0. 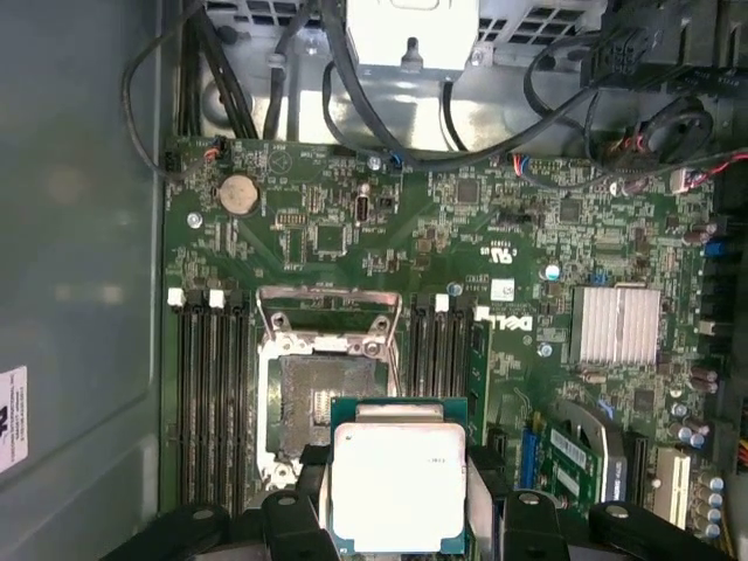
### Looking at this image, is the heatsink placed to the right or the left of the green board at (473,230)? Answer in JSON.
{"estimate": "right"}

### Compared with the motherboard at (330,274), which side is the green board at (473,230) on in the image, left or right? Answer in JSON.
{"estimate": "right"}

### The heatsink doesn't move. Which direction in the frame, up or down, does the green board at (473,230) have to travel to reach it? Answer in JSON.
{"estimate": "down"}

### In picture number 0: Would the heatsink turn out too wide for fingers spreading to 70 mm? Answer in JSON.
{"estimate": false}

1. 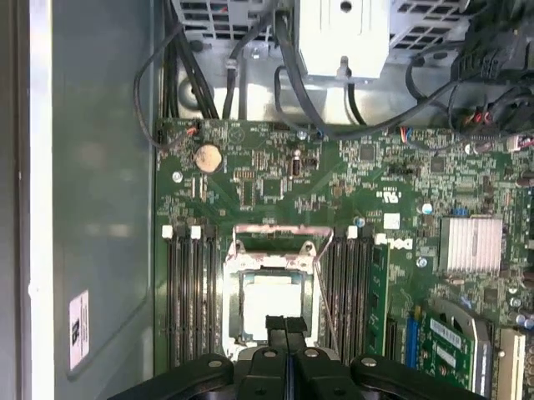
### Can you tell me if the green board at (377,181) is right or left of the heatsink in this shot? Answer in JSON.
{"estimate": "left"}

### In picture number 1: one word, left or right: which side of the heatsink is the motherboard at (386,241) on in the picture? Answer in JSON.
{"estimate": "left"}

